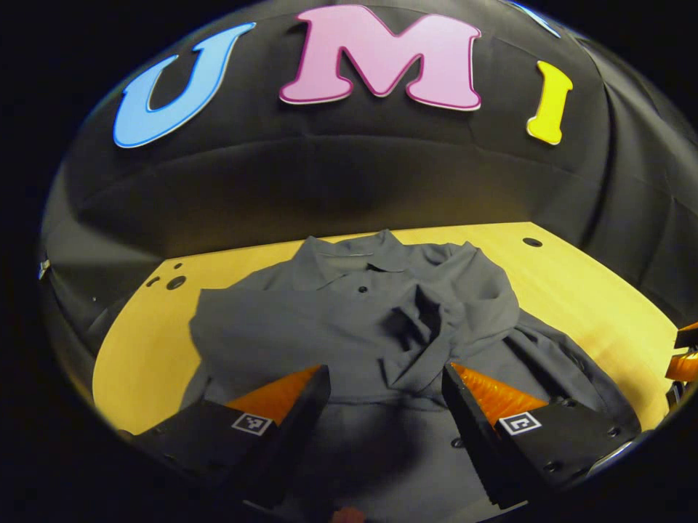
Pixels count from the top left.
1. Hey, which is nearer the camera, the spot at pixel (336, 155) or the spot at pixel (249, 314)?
The spot at pixel (249, 314)
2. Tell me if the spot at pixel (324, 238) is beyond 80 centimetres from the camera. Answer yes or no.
No
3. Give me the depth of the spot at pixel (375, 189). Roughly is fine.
43 centimetres
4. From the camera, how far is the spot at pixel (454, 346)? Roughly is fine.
21 centimetres
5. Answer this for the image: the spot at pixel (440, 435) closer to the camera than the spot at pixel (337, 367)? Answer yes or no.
Yes
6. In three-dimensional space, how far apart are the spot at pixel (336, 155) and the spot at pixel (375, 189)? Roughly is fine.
11 centimetres
